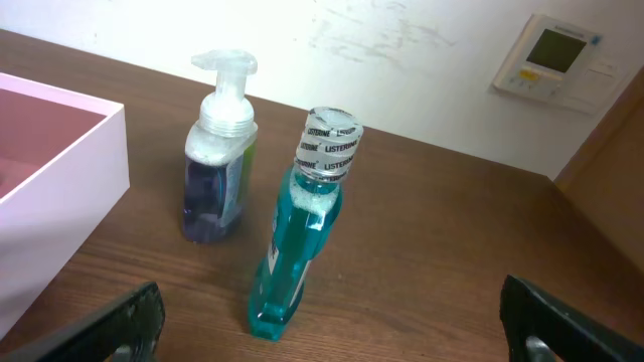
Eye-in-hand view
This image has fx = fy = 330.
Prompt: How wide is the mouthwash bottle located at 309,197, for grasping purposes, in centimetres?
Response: The real-world width of the mouthwash bottle located at 309,197 is close to 3.4 centimetres.

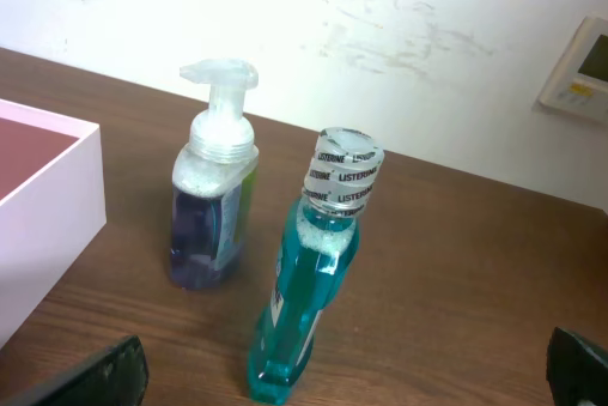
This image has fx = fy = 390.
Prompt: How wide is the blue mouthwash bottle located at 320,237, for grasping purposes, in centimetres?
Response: The real-world width of the blue mouthwash bottle located at 320,237 is close to 3.5 centimetres.

